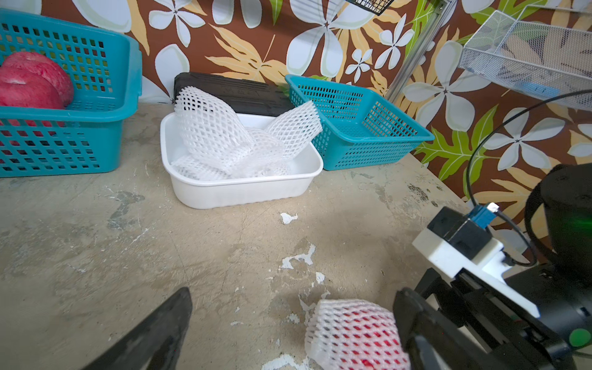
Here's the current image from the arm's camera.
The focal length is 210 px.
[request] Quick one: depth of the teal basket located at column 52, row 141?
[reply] 0.224 m
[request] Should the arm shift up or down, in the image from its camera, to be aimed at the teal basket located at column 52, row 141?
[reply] up
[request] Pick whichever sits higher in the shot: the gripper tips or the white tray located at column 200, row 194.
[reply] the white tray located at column 200, row 194
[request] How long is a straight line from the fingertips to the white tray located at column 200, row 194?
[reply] 0.212 m
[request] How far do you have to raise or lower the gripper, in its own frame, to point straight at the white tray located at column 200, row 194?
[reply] down: 0.045 m
